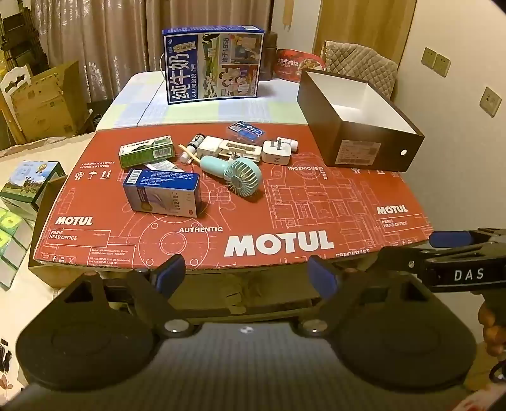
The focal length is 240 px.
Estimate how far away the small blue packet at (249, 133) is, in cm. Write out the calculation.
Real size ≈ 8.6 cm
Edge pixels: (229, 126), (264, 139)
Apparent size = sqrt((264 - 229)^2 + (139 - 126)^2) = 37 px
Distance = focal length * real size / apparent size = 240 * 8.6 / 37 = 55.8 cm
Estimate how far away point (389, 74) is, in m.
0.85
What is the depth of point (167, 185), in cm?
33.3
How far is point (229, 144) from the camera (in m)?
0.48
